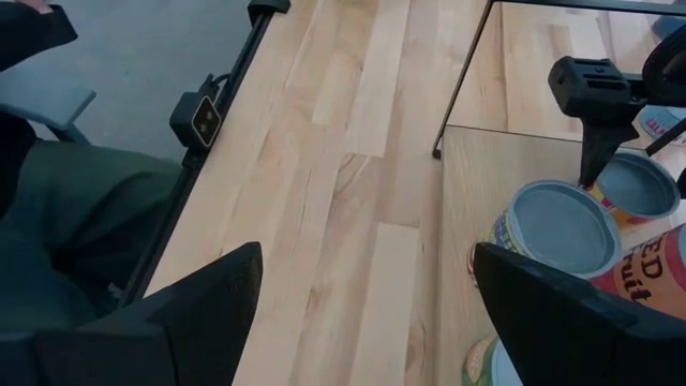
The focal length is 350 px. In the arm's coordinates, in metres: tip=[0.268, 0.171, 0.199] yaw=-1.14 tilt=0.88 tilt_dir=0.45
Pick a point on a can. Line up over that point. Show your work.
Can: pixel (646, 278)
Spot straight below the gripper: (357, 343)
Gap right in the image ≈ 0.188 m
Gap up in the image ≈ 0.029 m
Image right, in the arm's axes = (cos(yaw), sin(yaw)) = (cos(-1.14), sin(-1.14)) = (0.418, -0.909)
Image up, in the arm's axes = (-sin(yaw), cos(yaw)) = (0.909, 0.418)
Move = gap right × image right + gap up × image up = 0.188 × (0.418, -0.909) + 0.029 × (0.909, 0.418) = (0.105, -0.159) m
Target = tip + move = (0.268, 0.171) + (0.105, -0.159) = (0.373, 0.012) m
Length of the move = √(0.105² + (-0.159)²) = 0.191 m
Lined up before moving (within 0.02 m)? 0.191 ≥ 0.02, so no
